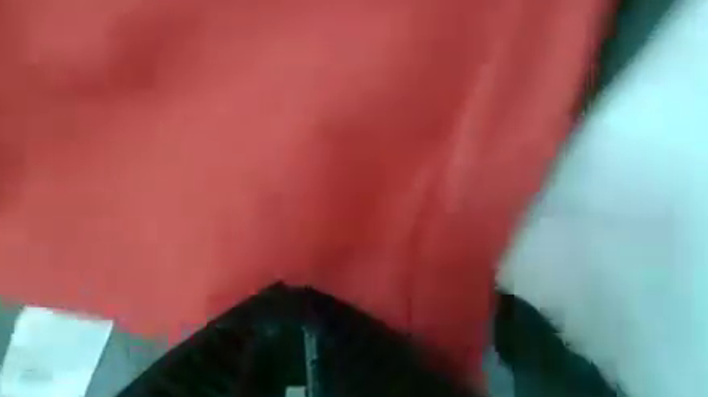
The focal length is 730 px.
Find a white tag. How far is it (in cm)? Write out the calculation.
Pixel: (56, 346)
Endpoints: (10, 346), (92, 377)
Size in pixels = √((92 − 10)² + (377 − 346)²) = 88 px
Real size ≈ 1.9 cm
Depth = focal length × real size ÷ size in pixels = 730 × 1.9 ÷ 88 = 15.8 cm
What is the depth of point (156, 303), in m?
0.154
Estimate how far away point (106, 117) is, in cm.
14.1
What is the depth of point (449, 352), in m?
0.139
